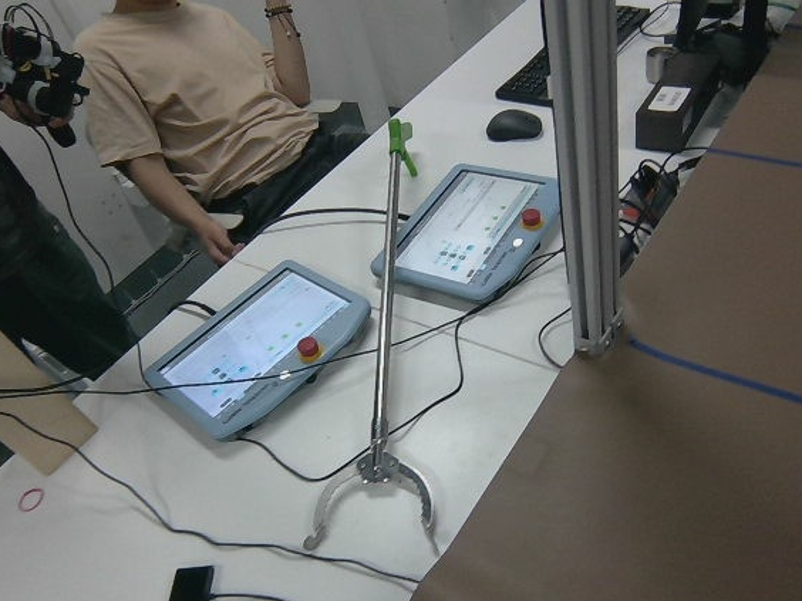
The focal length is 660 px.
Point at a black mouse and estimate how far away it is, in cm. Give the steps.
Location: (512, 124)
Opposite edges: (488, 125), (541, 125)
Size in the image = 541 - 488 = 53 px
Real size ≈ 9.9 cm
Distance from the camera = focal length × real size / size in the image = 660 × 9.9 / 53 = 123.3 cm
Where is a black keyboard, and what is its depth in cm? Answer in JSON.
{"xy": [528, 88], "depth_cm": 134.0}
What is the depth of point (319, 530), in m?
0.782
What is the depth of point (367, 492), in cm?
80.6
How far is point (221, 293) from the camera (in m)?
1.139
